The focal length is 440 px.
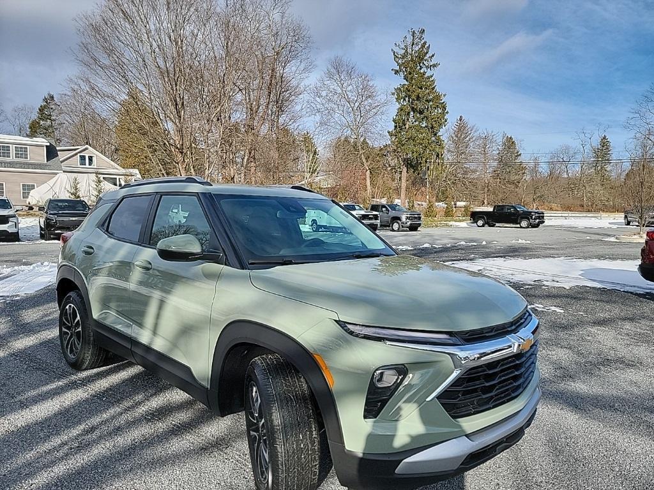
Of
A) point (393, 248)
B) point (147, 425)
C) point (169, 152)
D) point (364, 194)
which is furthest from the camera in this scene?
point (364, 194)

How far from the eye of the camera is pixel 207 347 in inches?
98.2

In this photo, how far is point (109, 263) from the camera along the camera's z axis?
136 inches

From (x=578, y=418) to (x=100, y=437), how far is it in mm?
3341

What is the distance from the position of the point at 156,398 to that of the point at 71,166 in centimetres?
4436

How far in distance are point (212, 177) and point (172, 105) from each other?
3458 millimetres

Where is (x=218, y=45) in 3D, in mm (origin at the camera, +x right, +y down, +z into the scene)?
(-4160, -7625, 16688)

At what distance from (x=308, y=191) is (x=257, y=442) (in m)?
2.25

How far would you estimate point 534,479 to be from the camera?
96.6 inches

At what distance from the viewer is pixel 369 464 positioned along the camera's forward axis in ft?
5.87

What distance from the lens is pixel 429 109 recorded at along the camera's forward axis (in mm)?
42812

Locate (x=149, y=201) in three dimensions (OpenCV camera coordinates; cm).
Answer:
(-142, -34, 348)

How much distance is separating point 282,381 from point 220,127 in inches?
657

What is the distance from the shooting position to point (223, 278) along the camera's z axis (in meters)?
2.47

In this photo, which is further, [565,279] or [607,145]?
[607,145]

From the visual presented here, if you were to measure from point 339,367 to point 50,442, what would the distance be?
217 centimetres

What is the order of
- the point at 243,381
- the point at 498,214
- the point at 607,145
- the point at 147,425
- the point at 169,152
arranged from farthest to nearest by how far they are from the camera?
the point at 607,145 → the point at 498,214 → the point at 169,152 → the point at 147,425 → the point at 243,381

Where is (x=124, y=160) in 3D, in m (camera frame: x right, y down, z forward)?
(-20.90, -8.75, 45.16)

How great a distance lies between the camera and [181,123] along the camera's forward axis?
53.6ft

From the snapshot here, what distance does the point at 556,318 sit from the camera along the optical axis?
19.7 feet

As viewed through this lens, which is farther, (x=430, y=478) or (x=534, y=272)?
(x=534, y=272)

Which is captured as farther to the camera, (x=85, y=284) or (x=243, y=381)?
(x=85, y=284)

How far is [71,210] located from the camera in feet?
59.3
